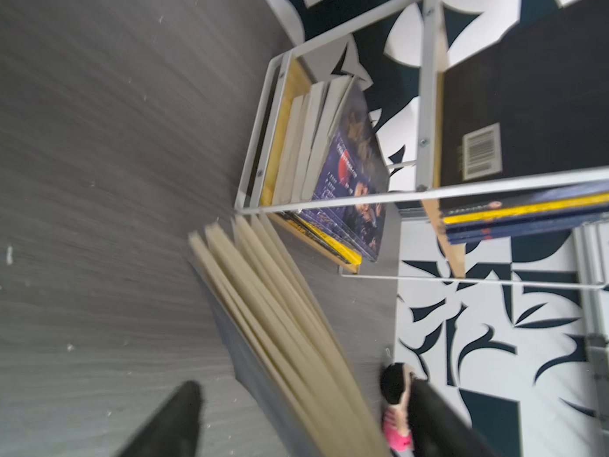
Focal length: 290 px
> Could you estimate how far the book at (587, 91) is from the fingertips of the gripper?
Looks like 267 millimetres.
